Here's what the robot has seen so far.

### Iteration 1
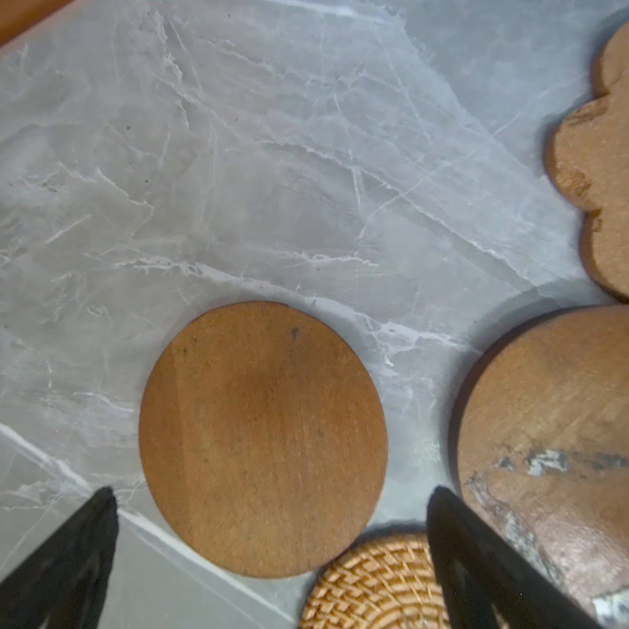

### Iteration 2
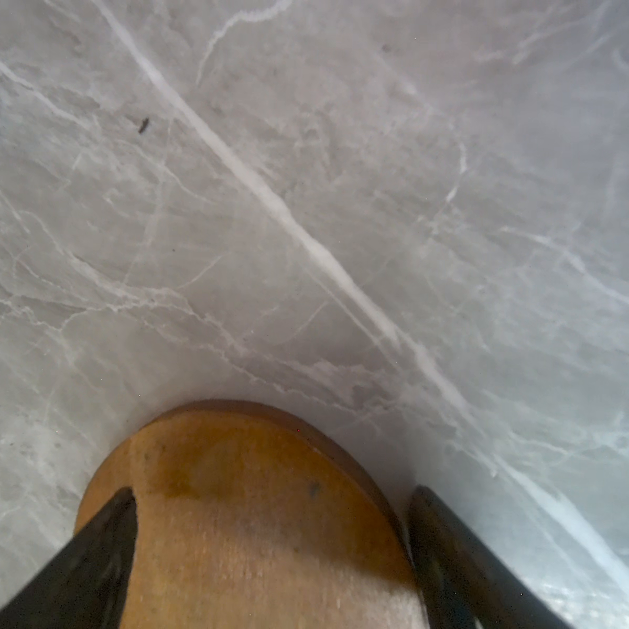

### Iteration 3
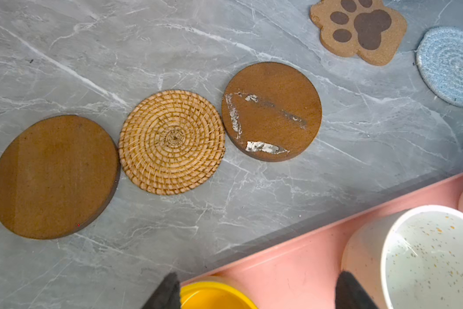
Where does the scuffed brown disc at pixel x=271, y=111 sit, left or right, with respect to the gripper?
Right

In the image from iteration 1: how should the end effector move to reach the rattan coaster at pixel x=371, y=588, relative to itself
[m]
0.042 meters to the right, 0.077 meters down and 0.021 meters forward

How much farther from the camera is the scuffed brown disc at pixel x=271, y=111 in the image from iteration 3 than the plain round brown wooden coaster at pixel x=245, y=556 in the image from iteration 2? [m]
0.224 meters

